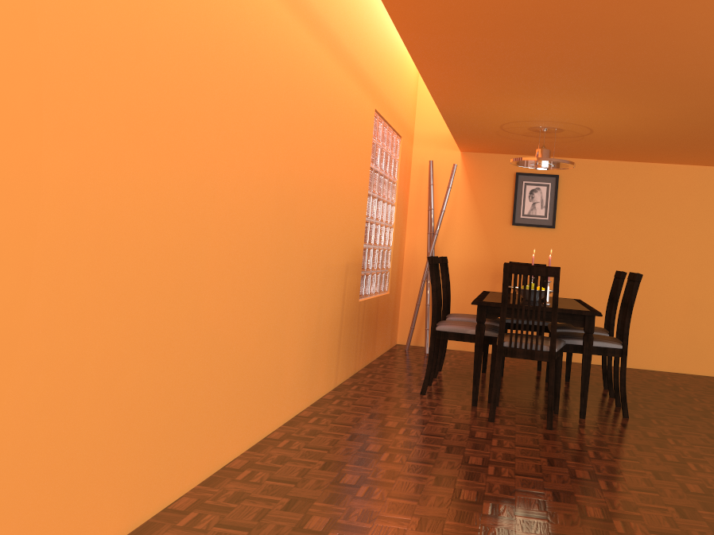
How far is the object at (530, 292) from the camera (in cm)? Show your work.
Endpoints: (508, 290), (558, 296)
Physical size: about 30.8 cm
Apparent size = sqrt((558 - 508)^2 + (296 - 290)^2) = 50 px
Focal length: about 710 px
Depth = focal length * physical size / apparent size = 710 * 30.8 / 50 = 437.4 cm
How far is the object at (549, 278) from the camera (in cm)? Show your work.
Endpoints: (551, 248), (549, 306)
Physical size: about 33.3 cm
Apparent size = sqrt((551 - 549)^2 + (306 - 248)^2) = 58 px
Depth = focal length * physical size / apparent size = 710 * 33.3 / 58 = 407.6 cm
